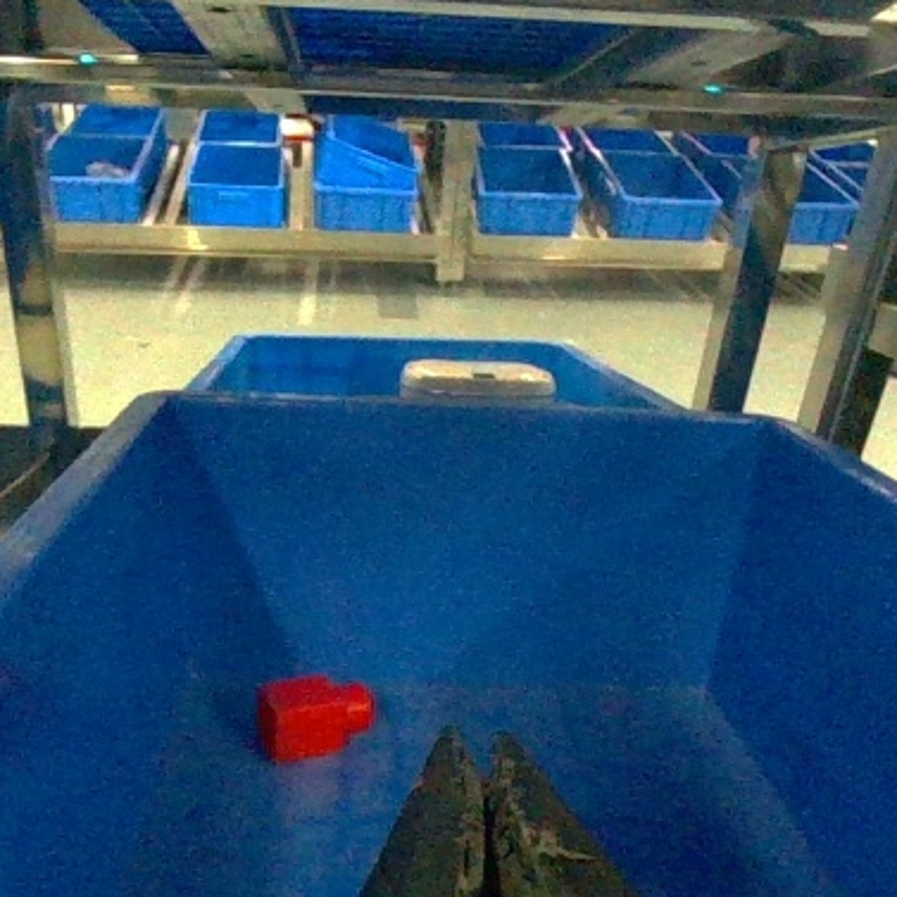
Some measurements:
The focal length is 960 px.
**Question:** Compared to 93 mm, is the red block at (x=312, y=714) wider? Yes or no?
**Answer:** no

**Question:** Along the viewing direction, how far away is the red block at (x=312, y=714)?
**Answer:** about 48.7 cm

